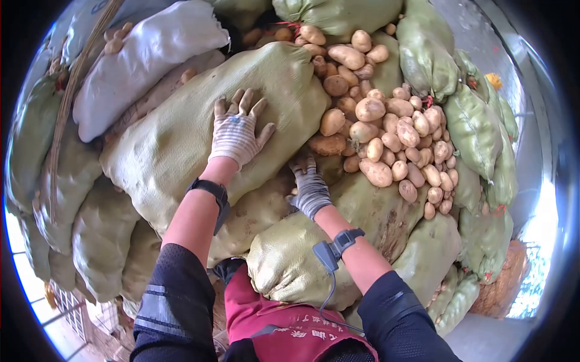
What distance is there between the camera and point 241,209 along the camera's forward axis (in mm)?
509

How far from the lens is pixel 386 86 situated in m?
0.51

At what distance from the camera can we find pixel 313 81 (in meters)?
0.43

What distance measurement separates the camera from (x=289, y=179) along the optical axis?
502 mm

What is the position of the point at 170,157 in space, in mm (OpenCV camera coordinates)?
(-242, -58, 325)

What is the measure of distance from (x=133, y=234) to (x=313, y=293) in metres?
0.72

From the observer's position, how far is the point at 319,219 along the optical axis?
15.73 inches

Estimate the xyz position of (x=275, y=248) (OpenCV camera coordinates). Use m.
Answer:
(-0.029, 0.156, 0.444)

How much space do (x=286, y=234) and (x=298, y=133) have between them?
0.25 m

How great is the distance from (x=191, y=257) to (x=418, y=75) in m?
0.78

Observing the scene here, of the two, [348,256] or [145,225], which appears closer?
[348,256]

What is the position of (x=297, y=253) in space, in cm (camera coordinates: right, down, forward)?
(2.4, 16.3, 42.8)

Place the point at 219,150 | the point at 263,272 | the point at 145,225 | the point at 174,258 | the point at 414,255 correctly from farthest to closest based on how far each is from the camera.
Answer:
the point at 145,225, the point at 414,255, the point at 263,272, the point at 219,150, the point at 174,258

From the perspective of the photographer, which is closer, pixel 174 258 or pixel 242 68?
pixel 174 258

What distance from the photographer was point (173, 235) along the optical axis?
0.610 ft

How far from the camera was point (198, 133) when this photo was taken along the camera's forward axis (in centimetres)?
33.8

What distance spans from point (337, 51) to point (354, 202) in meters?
0.45

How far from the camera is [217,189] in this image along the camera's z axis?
266 mm

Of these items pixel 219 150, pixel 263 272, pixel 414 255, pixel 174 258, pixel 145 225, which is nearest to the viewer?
pixel 174 258

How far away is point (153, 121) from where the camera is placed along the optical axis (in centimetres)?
31.7

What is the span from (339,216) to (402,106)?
428mm

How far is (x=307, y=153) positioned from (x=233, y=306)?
0.46 meters

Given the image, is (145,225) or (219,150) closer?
(219,150)
